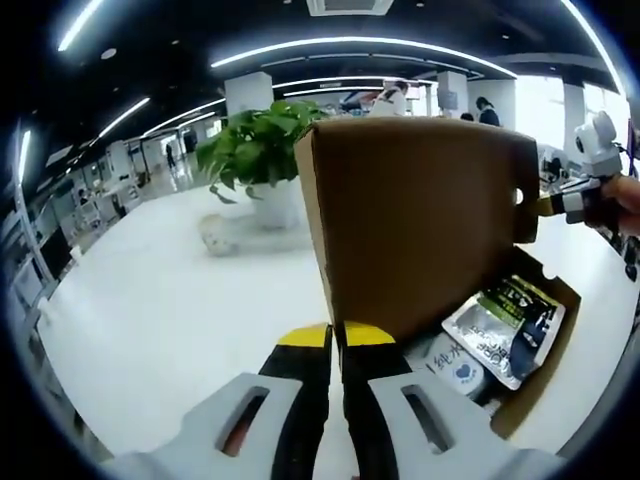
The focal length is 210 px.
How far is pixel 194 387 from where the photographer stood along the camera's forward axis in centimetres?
18.1

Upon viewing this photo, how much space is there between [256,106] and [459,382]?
585.0cm

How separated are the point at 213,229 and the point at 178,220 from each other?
15.96 inches

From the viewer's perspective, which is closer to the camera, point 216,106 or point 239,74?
point 239,74

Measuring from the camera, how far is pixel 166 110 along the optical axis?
3725mm

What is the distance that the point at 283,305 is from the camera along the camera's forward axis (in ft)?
1.03

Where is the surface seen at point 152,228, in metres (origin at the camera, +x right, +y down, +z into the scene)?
(-0.721, -0.015, 0.643)

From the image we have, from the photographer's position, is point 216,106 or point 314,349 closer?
point 314,349

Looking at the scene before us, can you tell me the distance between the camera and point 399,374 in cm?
6.1

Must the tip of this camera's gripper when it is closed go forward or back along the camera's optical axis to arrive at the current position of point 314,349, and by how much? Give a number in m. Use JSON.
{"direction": "back", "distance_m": 0.040}

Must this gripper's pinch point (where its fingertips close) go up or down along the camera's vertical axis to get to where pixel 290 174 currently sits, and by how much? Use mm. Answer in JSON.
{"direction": "up", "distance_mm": 173}

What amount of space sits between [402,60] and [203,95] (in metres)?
5.42

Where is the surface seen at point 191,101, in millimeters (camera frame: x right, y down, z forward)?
(-3661, -3466, 3942)

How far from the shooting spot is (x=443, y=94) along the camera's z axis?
111.54 inches

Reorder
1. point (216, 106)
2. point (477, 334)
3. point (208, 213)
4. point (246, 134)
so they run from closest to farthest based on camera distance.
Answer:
1. point (477, 334)
2. point (246, 134)
3. point (208, 213)
4. point (216, 106)

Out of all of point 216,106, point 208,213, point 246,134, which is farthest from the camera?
point 216,106

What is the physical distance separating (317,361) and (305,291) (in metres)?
0.27

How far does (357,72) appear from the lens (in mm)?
4661

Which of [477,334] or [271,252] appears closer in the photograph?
[477,334]

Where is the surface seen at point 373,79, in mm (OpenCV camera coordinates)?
(1255, -4363, 4842)

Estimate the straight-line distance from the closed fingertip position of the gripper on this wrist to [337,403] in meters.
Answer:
0.15

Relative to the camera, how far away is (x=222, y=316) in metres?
0.29

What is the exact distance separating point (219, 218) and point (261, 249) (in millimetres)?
123

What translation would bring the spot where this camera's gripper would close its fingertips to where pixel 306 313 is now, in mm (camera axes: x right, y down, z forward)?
(-31, 69, 173)

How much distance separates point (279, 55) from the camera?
348.6 cm

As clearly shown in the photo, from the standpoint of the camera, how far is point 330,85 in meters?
4.90
